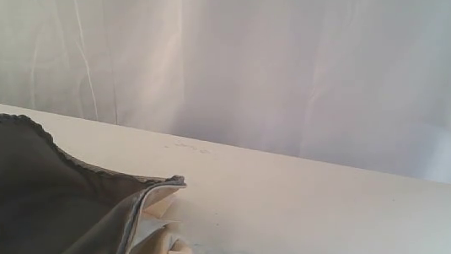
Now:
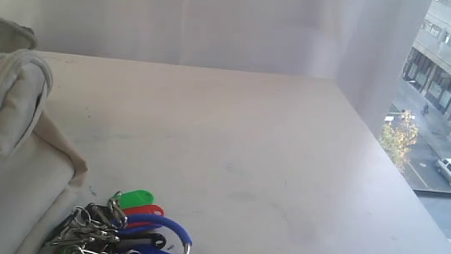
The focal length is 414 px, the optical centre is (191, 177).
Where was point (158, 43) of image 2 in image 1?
[283, 130]
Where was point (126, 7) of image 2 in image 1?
[257, 100]
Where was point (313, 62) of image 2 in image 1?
[437, 160]
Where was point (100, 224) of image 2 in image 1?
out of view
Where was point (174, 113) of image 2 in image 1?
[289, 226]
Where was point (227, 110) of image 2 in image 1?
[339, 226]
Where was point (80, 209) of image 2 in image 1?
out of view
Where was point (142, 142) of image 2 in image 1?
out of view
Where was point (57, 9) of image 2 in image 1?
[198, 98]
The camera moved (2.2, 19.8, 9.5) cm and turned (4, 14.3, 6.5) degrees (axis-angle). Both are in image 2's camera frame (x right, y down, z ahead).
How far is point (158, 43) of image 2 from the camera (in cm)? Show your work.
Match in image 1: (283, 130)
Lens distortion: small
Without the rotation = (283, 130) rotated by (-4, -14.3, -6.5) degrees = (174, 156)
Parallax in y = 156 - 43 = 113 px
Pixels from centre = 156 - 177 = -21 px
Depth = (focal length * move down - pixels from centre * move ahead) / parallax = (414 * 19.8 - (-21) * 9.5) / 113 = (8197.2 - (-199.5)) / 113 = 8396.7 / 113 = 74.3 cm
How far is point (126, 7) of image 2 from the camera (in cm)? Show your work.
Match in image 1: (257, 100)
Lens distortion: small
Without the rotation = (257, 100) rotated by (-4, -14.3, -6.5) degrees = (146, 129)
Parallax in y = 129 - 7 = 122 px
Pixels from centre = 129 - 177 = -48 px
Depth = (focal length * move down - pixels from centre * move ahead) / parallax = (414 * 19.8 - (-48) * 9.5) / 122 = (8197.2 - (-456)) / 122 = 8653.2 / 122 = 70.9 cm
